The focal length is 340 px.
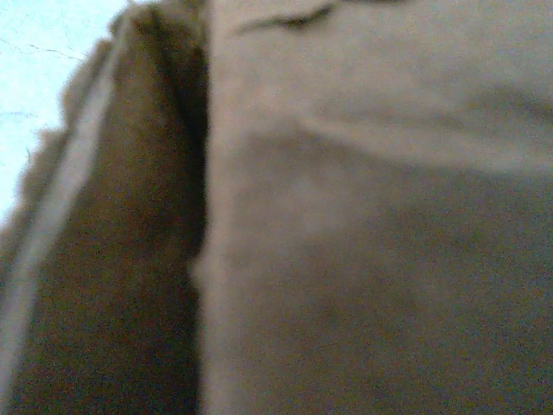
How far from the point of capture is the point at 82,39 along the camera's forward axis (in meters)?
0.239

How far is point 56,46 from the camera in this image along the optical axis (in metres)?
0.240

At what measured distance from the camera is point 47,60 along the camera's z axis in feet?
0.787

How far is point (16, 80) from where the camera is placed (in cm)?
24.1

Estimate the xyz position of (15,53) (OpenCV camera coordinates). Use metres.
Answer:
(-0.184, -0.112, 0.242)

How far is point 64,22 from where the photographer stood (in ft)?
0.791

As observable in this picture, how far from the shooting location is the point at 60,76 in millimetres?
238

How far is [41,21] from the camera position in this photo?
0.795ft

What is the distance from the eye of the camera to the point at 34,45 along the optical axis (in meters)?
0.241

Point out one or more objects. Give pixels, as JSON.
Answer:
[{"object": "box", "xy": [363, 216]}]

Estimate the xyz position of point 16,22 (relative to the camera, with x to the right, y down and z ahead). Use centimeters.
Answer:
(-18.4, -13.5, 24.4)
